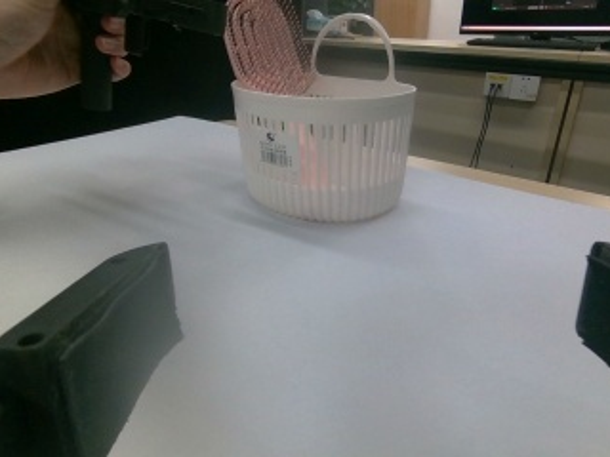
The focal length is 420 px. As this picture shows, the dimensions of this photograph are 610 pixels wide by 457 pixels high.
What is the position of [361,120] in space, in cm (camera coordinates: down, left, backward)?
(-7.8, -4.1, -29.7)

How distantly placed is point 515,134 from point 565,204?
114.7cm

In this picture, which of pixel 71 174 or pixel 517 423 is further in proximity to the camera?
pixel 71 174

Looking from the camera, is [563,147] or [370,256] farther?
[563,147]

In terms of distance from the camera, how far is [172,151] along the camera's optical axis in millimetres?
527

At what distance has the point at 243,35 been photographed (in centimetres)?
36.3

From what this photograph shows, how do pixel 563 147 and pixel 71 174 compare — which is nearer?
pixel 71 174

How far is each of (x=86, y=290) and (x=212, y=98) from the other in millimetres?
1433

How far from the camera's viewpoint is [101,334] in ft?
0.217

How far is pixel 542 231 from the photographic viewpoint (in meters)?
0.318

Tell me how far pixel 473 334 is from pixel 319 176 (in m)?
0.160

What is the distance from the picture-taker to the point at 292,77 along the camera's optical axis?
392 millimetres

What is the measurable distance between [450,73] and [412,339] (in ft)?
4.621

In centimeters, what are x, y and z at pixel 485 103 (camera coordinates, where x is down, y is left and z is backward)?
(-43.1, -62.2, -137.7)

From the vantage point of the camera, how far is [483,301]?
24.2cm

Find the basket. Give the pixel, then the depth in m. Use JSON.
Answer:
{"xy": [323, 155], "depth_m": 0.309}

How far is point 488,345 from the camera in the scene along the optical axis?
0.688 ft

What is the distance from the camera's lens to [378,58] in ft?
4.897
